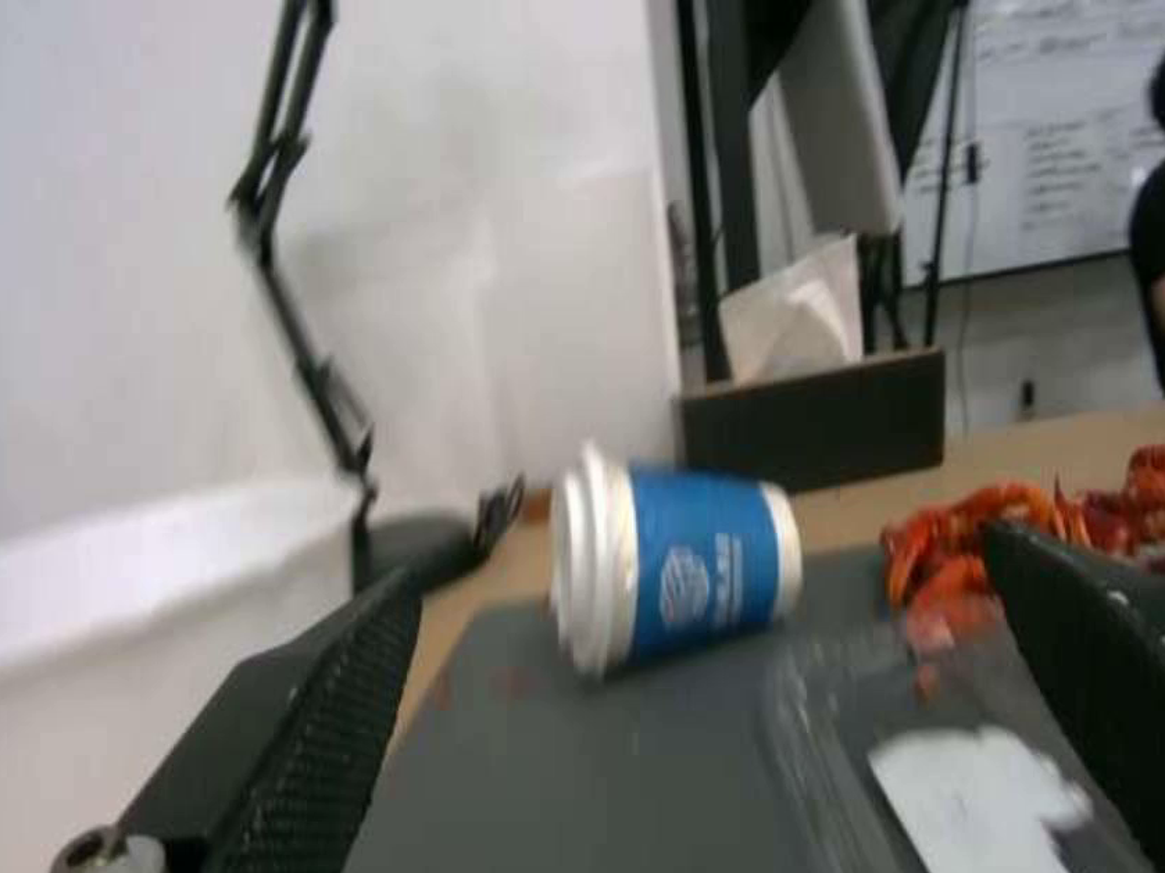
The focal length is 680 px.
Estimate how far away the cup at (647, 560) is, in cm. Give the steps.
Real size ≈ 12.9 cm
Edges: (553, 560), (800, 560)
Apparent size = 800 − 553 = 247 px
Distance = focal length × real size / apparent size = 680 × 12.9 / 247 = 35.5 cm
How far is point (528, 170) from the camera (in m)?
0.636
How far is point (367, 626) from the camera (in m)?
0.102
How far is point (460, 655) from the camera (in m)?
0.410
